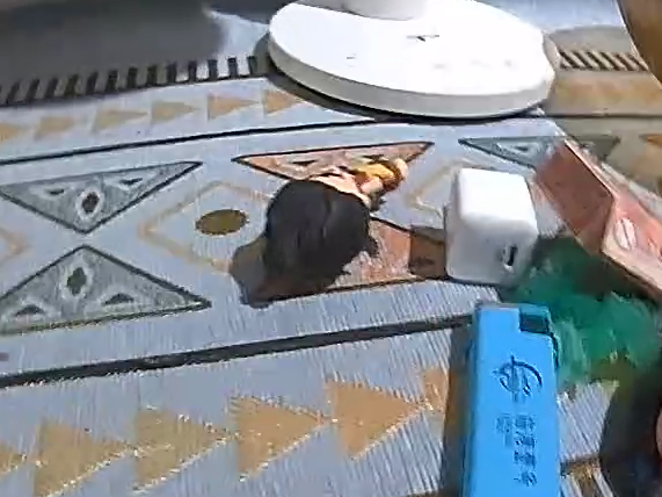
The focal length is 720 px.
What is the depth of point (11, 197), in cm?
26.5
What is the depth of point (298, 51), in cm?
32.9
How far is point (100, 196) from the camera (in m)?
0.264
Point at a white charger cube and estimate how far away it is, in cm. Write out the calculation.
Position in the image: (490, 228)
Edge pixels: (444, 222), (538, 232)
Span in the image = √((538 − 444)² + (232 − 222)²) = 95 px
Actual span ≈ 3.0 cm
Distance from the camera = focal length × actual span ÷ span in the image = 720 × 3.0 ÷ 95 = 22.7 cm
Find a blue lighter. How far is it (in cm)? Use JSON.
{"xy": [506, 427], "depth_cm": 16.8}
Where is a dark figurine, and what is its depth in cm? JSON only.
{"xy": [320, 224], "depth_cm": 20.9}
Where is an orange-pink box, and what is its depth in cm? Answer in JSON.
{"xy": [622, 224], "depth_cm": 18.7}
